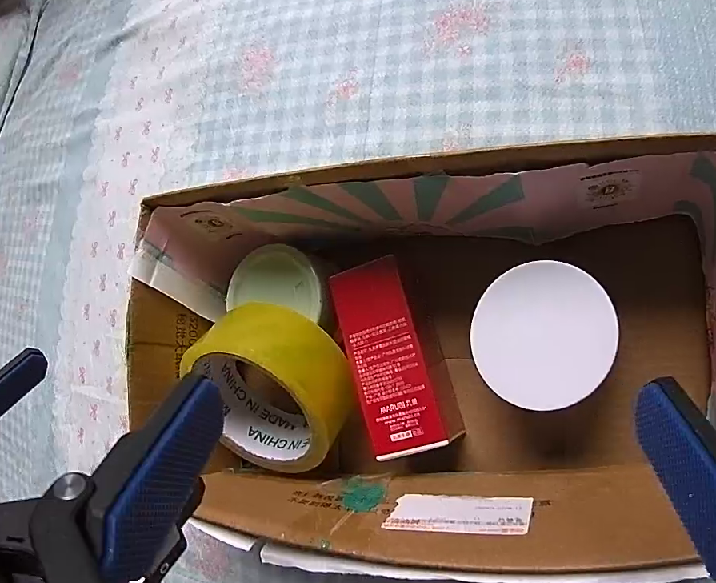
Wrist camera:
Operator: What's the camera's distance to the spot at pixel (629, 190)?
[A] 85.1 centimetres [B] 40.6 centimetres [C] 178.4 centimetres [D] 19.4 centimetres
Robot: D
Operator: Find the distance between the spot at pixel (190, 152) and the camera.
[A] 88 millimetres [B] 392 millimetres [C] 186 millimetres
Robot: B
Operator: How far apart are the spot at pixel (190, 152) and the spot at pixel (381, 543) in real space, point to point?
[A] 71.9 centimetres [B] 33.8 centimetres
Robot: B
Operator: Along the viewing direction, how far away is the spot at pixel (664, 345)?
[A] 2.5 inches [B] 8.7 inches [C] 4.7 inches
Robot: B
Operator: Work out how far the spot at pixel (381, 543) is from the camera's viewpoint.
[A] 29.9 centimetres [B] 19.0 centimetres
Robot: B
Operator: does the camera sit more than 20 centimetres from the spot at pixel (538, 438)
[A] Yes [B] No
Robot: A
